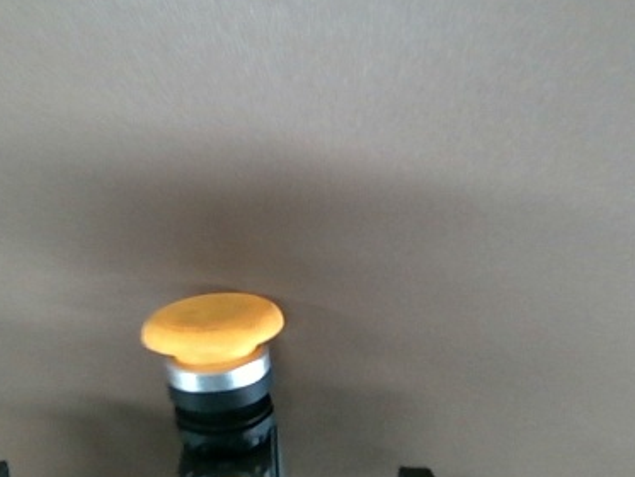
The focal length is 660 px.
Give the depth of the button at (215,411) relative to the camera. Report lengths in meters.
0.175
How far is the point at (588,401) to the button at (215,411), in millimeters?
119
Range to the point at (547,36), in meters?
0.190
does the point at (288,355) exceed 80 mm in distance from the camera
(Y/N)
Y
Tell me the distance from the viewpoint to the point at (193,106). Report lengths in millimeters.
185
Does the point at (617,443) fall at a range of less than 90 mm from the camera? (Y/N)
N
